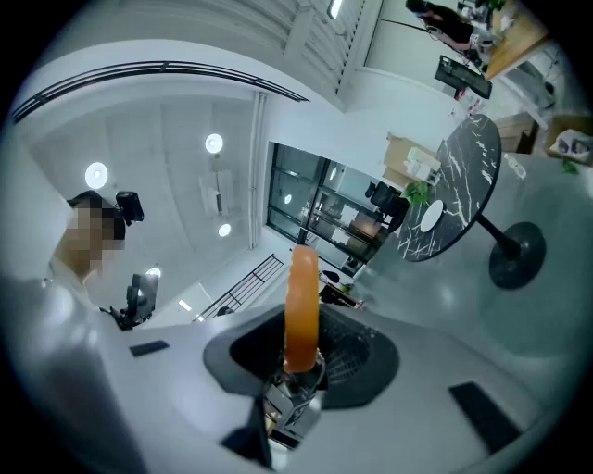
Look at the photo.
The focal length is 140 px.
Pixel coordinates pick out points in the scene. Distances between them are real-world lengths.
Question: What's the length of the vector from the spot at pixel [426, 188] to the spot at pixel [321, 216]? A rough figure will do.
Answer: 4.0 metres

Question: Depth estimate for the spot at pixel [321, 140], please. A rough figure will do.
Answer: 3.2 metres

Question: Would you say the spot at pixel [172, 193] or the spot at pixel [246, 163] is farther from the camera?
Answer: the spot at pixel [246, 163]

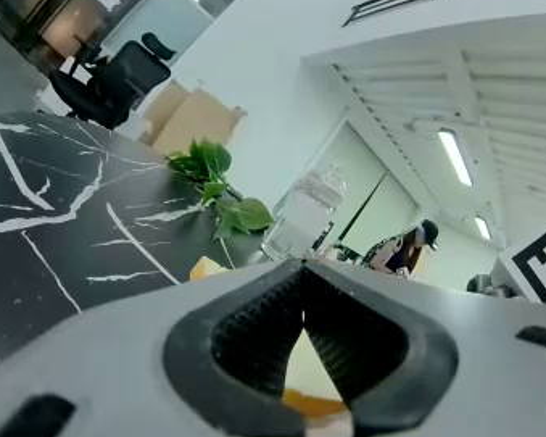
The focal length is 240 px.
Question: What's the length of the vector from the spot at pixel [261, 252] to the spot at pixel [213, 81]? A rough figure will do.
Answer: 2.9 metres

Question: Depth estimate for the spot at pixel [103, 162], please. A rough figure will do.
Answer: 0.3 metres

Question: Would you say the spot at pixel [446, 137] or the spot at pixel [366, 0] is farther from the camera?
Answer: the spot at pixel [366, 0]

